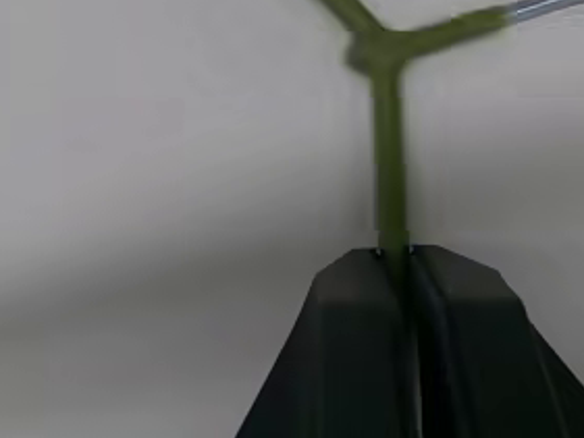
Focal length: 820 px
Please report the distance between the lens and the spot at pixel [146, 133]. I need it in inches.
4.0in
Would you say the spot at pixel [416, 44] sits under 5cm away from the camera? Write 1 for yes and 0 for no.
0
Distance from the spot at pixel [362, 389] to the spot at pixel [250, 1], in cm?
5.6cm
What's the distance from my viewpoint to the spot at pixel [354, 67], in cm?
10.4cm
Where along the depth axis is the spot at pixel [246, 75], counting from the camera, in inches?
4.1in
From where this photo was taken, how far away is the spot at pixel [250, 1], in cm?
10.5cm
